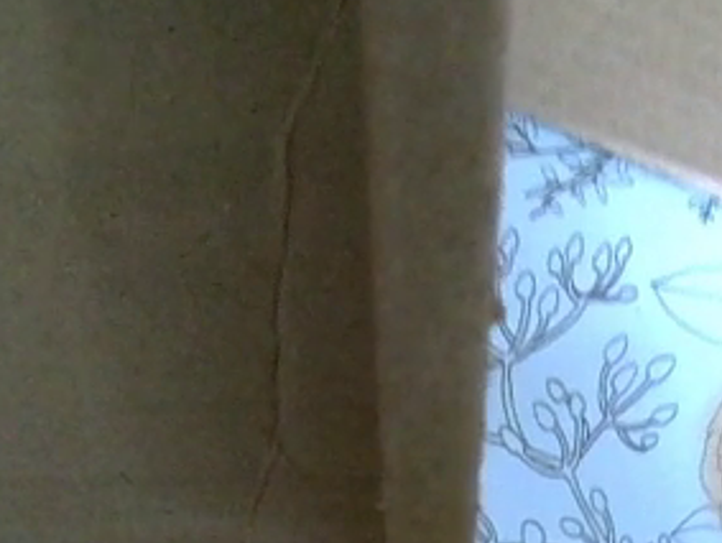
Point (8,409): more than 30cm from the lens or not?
nope

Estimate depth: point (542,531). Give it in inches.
Estimated at 6.8in.

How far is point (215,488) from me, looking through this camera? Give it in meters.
Its depth is about 0.144m.

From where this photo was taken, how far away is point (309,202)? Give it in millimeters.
Around 135mm.

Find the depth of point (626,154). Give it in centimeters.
Roughly 17.1cm from the viewpoint.

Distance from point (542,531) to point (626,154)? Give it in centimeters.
I'd say 6.8cm.

